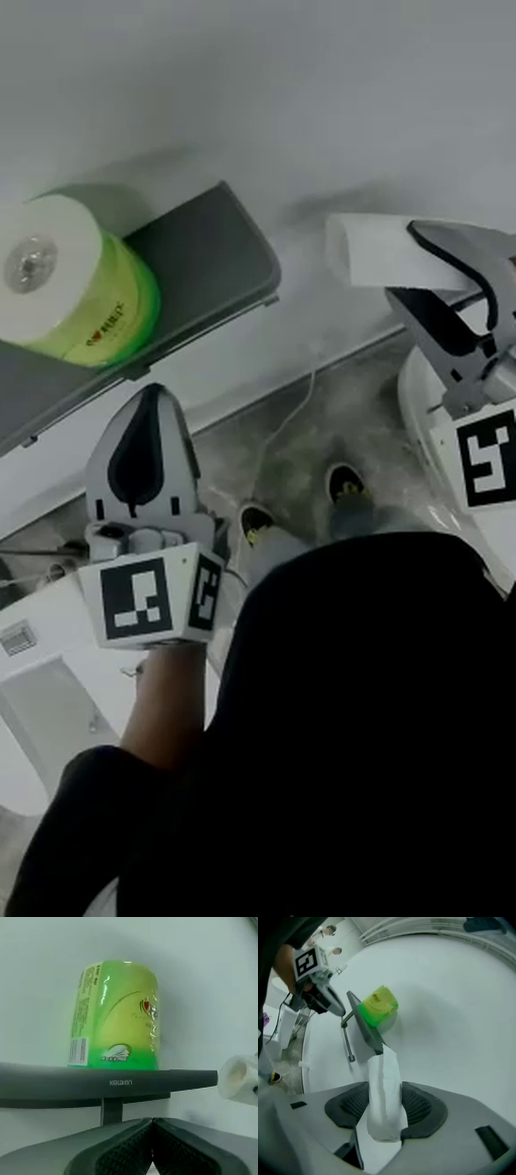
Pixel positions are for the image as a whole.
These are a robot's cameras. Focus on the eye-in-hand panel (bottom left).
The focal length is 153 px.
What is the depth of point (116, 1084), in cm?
10.4
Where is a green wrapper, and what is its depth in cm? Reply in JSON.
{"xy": [116, 1017], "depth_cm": 12.3}
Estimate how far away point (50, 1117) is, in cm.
14.7
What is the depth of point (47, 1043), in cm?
15.7
